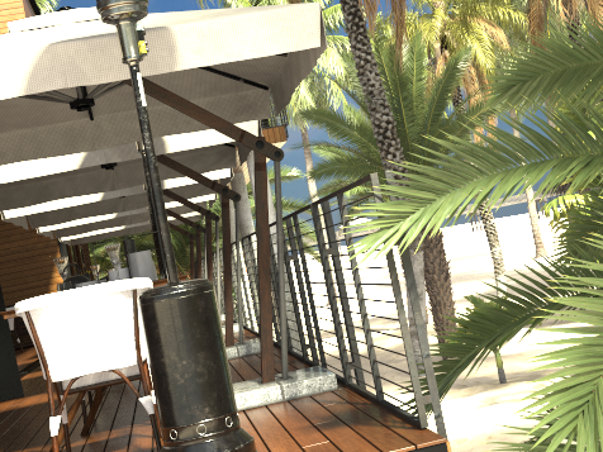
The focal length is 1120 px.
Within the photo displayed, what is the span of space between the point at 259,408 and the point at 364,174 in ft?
53.6

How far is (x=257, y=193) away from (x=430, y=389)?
2.24 metres

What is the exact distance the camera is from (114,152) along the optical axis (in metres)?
8.39

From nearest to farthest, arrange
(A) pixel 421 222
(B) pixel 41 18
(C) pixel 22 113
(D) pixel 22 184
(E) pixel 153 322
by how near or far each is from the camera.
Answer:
1. (A) pixel 421 222
2. (E) pixel 153 322
3. (B) pixel 41 18
4. (C) pixel 22 113
5. (D) pixel 22 184

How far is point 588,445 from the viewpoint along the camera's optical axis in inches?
103

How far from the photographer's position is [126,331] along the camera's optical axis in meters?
5.11

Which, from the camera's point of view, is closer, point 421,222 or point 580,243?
point 421,222

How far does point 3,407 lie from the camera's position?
30.5 ft

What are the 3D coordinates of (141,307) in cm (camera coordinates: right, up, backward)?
(-63, -32, -452)

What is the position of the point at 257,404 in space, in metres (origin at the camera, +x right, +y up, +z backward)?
(-0.22, -0.93, -5.97)

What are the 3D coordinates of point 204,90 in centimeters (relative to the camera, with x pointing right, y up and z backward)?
(-64, 89, -737)

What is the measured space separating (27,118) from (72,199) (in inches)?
178

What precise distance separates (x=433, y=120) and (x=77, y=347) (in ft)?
53.3

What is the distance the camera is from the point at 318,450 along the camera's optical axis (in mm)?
4359

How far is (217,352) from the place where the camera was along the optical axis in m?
4.50

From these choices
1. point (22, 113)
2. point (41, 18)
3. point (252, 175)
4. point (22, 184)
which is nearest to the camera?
point (41, 18)

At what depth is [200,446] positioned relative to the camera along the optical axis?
14.5 ft

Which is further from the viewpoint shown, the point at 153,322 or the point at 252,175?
the point at 252,175

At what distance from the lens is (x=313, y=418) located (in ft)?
17.0

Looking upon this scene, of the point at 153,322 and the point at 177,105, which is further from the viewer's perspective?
the point at 177,105

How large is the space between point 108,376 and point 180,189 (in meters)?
8.70

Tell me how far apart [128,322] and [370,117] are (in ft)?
49.5

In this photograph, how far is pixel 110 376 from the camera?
18.3 feet
